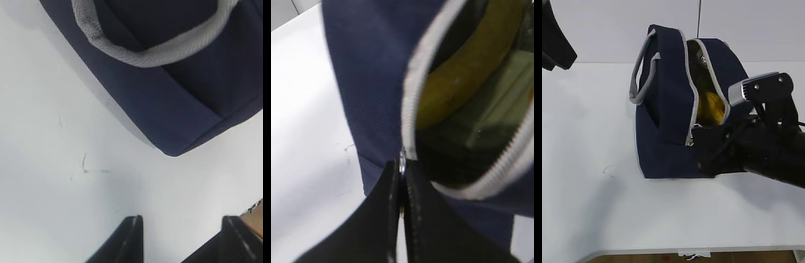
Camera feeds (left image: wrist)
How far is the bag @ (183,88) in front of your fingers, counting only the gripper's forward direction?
0.147 metres

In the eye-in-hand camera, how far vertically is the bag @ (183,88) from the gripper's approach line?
up: 0.031 metres

